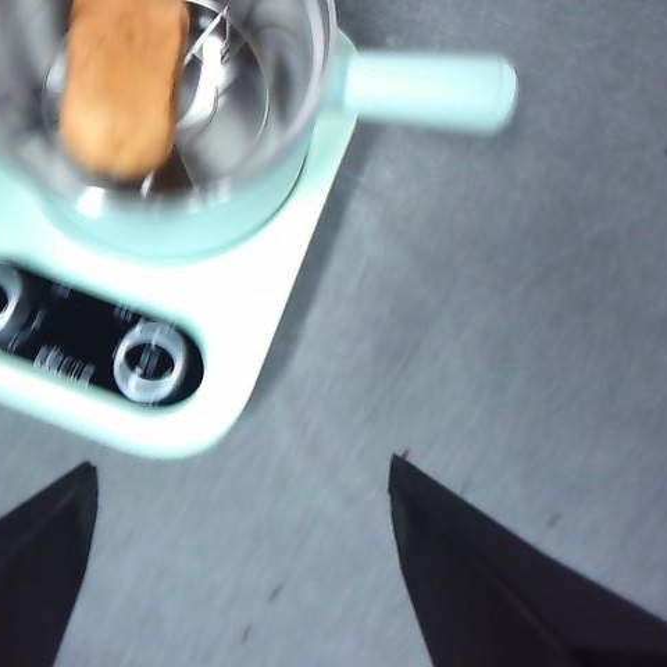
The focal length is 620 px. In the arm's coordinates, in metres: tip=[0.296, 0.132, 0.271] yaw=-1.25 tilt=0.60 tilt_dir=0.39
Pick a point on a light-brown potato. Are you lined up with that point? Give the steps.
Light-brown potato: pixel (124, 42)
Where the gripper would land if it went straight down: (259, 478)
Gap right in the picture ≈ -0.055 m
Gap up in the picture ≈ 0.174 m
Picture right, in the arm's axes = (cos(yaw), sin(yaw)) = (cos(-1.25), sin(-1.25)) = (0.315, -0.949)
Picture up, in the arm's axes = (-sin(yaw), cos(yaw)) = (0.949, 0.315)
Move = gap right · picture right + gap up · picture up = -0.055 · (0.315, -0.949) + 0.174 · (0.949, 0.315) = (0.148, 0.107) m
New position = tip + move = (0.296, 0.132) + (0.148, 0.107) = (0.444, 0.239) m
Distance to move = √(0.148² + 0.107²) = 0.183 m
Lined up (within 0.02 m)? 0.183 ≥ 0.02, so no
